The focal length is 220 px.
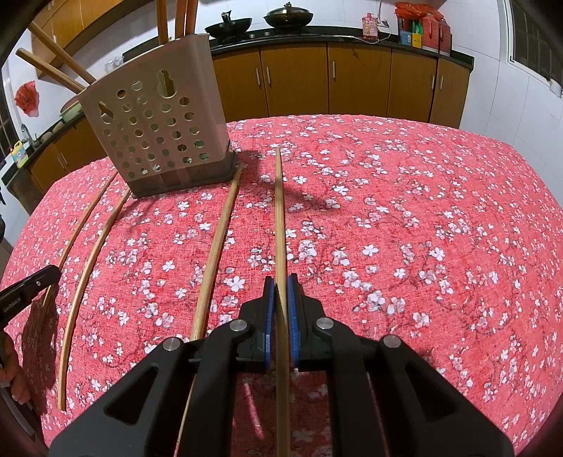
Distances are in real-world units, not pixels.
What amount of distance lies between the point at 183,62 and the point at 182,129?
0.06 meters

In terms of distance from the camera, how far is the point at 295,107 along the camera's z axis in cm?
118.7

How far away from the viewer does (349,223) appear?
0.518 feet

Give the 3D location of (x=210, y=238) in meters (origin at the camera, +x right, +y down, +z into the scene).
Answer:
(-0.054, 0.008, 0.161)

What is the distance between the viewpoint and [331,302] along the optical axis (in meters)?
0.12

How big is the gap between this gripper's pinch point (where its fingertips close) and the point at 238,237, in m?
0.05

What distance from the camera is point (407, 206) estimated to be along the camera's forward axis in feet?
0.54

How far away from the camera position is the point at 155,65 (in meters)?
0.11

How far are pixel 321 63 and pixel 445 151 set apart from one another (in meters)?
1.12

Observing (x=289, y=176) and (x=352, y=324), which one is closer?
(x=352, y=324)

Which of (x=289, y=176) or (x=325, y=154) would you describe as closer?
(x=289, y=176)

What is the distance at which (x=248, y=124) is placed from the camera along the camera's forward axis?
29.2 cm

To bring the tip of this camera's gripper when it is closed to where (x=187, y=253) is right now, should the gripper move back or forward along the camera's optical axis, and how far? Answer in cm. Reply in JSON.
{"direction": "forward", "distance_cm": 2.4}

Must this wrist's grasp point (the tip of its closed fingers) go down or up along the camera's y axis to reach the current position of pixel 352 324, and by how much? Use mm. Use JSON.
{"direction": "down", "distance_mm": 18}

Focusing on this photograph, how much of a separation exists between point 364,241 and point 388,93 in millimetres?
1438

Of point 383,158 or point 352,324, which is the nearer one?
point 352,324

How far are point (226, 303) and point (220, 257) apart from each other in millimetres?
36

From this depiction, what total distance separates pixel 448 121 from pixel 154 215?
192.9 cm

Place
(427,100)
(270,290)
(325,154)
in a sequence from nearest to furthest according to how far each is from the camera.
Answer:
(270,290) → (325,154) → (427,100)

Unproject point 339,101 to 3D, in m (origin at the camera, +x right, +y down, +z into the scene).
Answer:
(0.363, -0.791, 1.154)

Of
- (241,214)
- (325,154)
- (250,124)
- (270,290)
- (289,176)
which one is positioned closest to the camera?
(270,290)

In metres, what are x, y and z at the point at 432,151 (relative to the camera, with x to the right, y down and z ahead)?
(0.200, -0.101, 0.223)

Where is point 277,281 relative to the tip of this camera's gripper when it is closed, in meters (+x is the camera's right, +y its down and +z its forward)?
(-0.003, -0.004, 0.001)

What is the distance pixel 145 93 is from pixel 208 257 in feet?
0.47

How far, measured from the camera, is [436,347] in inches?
3.52

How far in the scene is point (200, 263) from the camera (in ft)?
0.48

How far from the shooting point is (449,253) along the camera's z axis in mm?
128
